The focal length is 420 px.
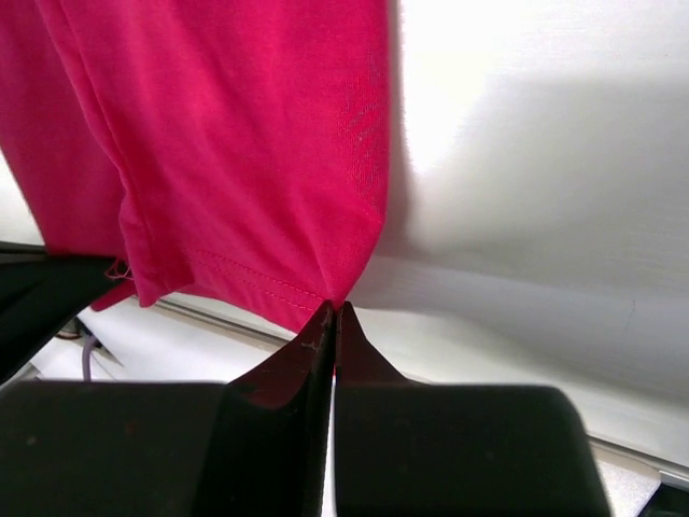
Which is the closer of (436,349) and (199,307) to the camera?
(436,349)

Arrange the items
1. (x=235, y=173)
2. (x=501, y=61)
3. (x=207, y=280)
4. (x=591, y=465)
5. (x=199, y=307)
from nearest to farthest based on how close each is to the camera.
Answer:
(x=591, y=465)
(x=501, y=61)
(x=235, y=173)
(x=207, y=280)
(x=199, y=307)

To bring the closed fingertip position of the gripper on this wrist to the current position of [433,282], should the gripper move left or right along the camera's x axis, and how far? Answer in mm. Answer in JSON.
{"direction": "right", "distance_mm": 34}

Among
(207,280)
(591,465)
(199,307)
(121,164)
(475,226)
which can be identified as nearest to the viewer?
(591,465)

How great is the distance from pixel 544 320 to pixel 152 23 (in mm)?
157

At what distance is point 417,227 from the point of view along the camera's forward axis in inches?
5.44

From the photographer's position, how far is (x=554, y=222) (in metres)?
0.115

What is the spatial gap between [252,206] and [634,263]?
0.398 feet

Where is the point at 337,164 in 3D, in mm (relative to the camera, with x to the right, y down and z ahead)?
(-5, -29, 128)

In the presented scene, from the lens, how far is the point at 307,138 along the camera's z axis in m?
0.128

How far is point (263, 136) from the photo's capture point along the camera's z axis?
0.137 meters

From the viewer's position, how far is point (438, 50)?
10.1 centimetres

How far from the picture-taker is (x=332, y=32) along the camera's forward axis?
106 millimetres

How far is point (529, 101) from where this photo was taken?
3.89 inches

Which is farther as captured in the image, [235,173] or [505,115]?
[235,173]

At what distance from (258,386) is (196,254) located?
0.430 ft

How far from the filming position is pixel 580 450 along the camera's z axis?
3.1 centimetres

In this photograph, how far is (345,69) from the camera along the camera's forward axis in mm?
111

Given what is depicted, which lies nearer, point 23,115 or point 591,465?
point 591,465

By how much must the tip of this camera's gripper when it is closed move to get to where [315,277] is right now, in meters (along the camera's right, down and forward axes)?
(-0.008, -0.013, 0.007)

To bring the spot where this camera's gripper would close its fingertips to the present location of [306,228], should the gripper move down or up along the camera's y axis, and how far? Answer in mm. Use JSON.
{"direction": "up", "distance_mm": 30}

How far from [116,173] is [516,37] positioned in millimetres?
170

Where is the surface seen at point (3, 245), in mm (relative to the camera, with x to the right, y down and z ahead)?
(-160, -8, 190)

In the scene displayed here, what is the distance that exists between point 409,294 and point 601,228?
2.74 inches

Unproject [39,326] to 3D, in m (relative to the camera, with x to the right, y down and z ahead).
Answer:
(-0.151, 0.031, 0.200)

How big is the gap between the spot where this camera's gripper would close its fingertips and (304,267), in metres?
0.023

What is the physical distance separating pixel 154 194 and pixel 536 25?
0.155 meters
